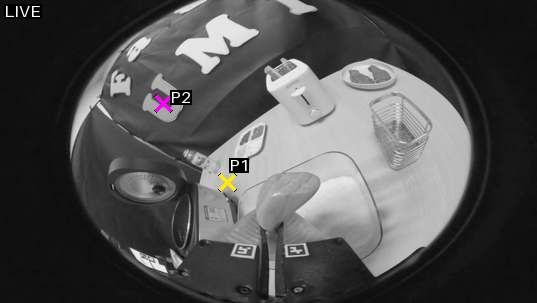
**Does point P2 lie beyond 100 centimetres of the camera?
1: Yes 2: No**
2

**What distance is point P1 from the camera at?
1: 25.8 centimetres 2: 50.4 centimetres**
2

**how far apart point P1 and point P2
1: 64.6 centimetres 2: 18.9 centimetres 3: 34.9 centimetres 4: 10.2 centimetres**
1

